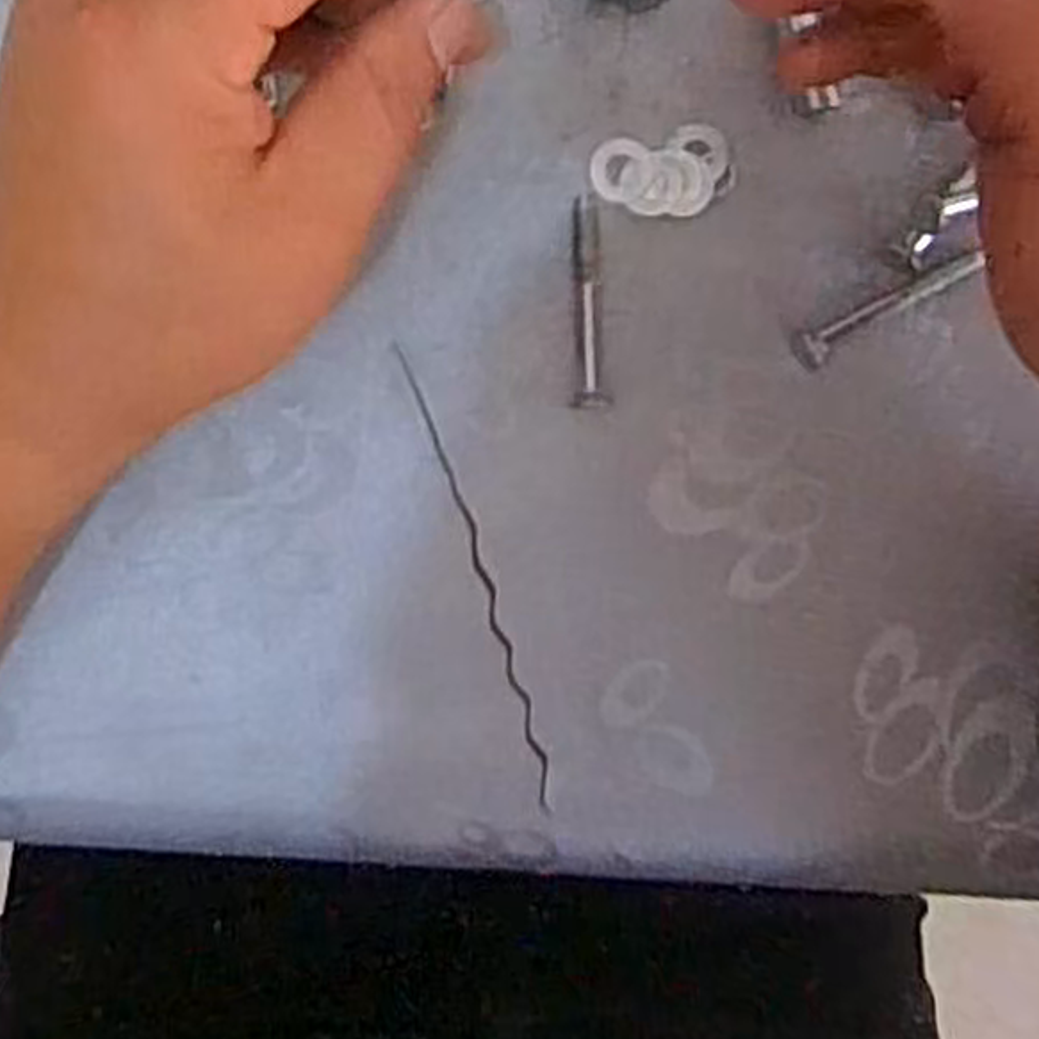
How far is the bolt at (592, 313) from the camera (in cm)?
34.8
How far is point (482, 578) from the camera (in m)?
0.349
